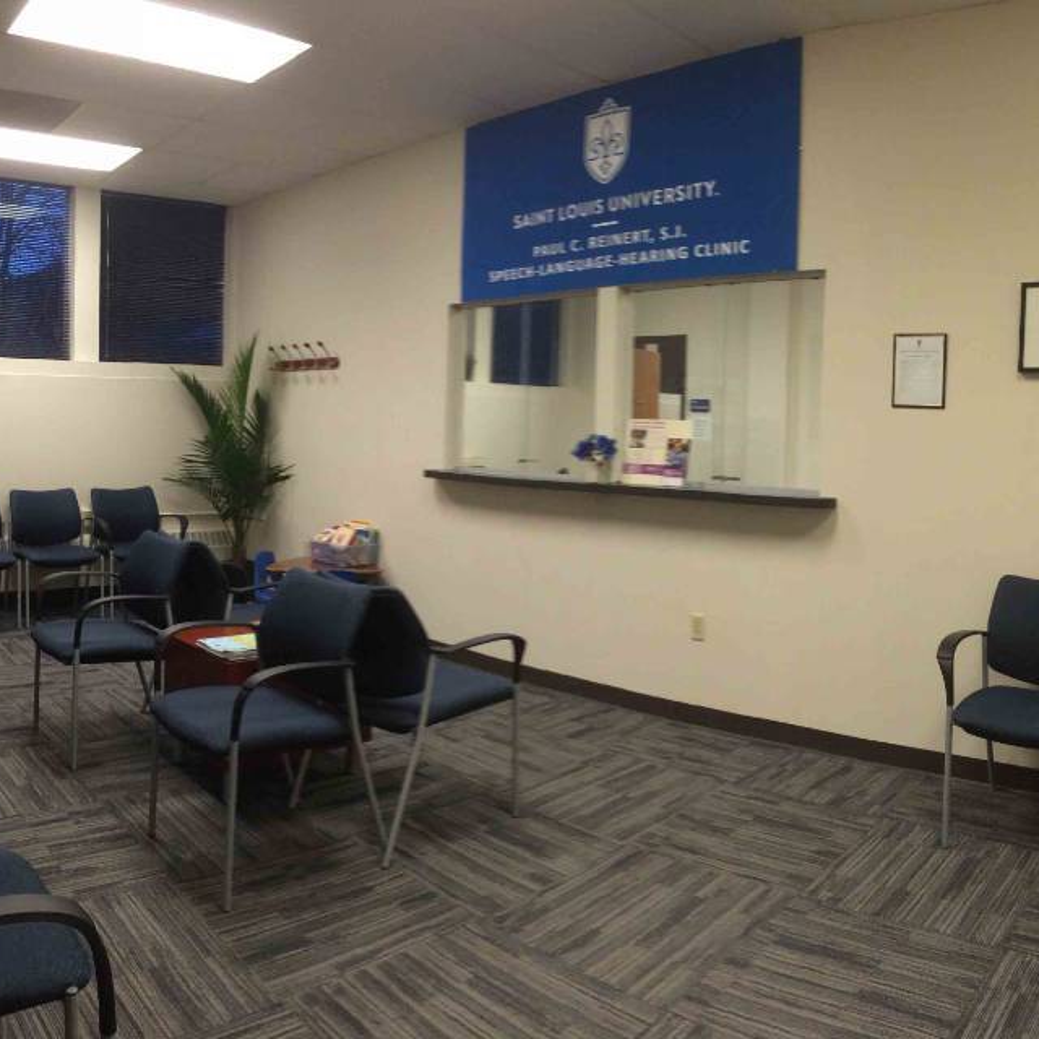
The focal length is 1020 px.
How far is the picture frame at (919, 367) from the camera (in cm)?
396.9
